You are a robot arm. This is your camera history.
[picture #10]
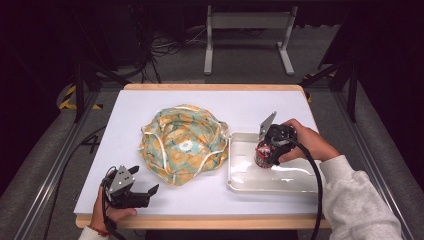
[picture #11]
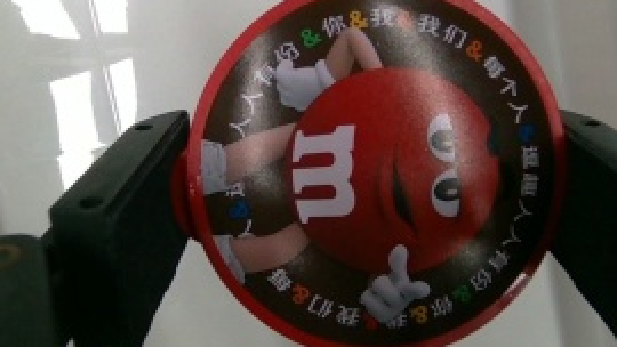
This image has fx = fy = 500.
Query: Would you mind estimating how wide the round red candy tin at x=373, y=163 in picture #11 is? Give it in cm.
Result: I'd estimate 6.0 cm.
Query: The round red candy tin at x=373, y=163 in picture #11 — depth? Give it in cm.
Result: 7.7 cm or so.
